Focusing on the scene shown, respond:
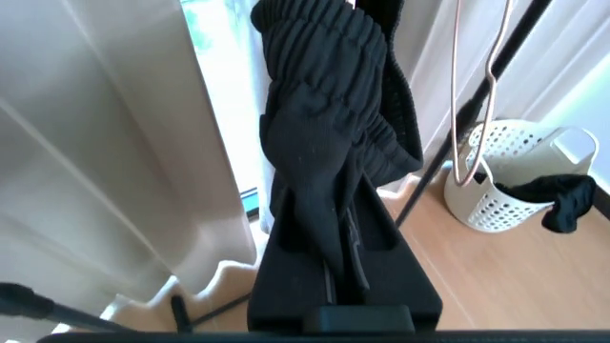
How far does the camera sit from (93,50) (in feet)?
1.389

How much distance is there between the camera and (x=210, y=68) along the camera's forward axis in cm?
54.8

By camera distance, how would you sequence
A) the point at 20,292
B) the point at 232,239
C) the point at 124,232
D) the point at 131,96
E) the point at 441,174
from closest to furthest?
the point at 20,292
the point at 131,96
the point at 124,232
the point at 232,239
the point at 441,174

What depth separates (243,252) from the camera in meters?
1.164

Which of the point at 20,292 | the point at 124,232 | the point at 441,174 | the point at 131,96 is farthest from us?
the point at 441,174

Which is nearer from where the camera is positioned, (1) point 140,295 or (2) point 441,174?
(1) point 140,295

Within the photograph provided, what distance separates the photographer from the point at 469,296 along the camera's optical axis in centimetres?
115.0

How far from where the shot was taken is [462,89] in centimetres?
86.7

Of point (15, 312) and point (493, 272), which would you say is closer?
point (15, 312)

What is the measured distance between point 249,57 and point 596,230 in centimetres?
161.2

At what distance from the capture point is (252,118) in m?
0.667

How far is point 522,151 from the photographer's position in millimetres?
1316

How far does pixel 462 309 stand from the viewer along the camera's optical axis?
1125 millimetres

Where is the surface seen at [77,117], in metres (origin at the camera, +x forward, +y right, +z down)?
(0.480, -0.348, -0.082)

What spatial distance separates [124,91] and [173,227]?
0.446 metres

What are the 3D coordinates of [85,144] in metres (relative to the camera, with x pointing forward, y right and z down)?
(0.518, -0.363, -0.044)

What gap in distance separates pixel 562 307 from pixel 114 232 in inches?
59.28

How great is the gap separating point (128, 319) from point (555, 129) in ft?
5.806

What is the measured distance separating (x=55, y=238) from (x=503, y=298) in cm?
141.1

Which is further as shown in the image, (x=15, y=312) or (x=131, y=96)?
(x=131, y=96)

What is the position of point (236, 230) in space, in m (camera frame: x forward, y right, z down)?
(1.007, -0.210, 0.193)

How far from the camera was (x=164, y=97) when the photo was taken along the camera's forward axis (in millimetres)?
535

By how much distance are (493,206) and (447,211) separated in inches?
9.80
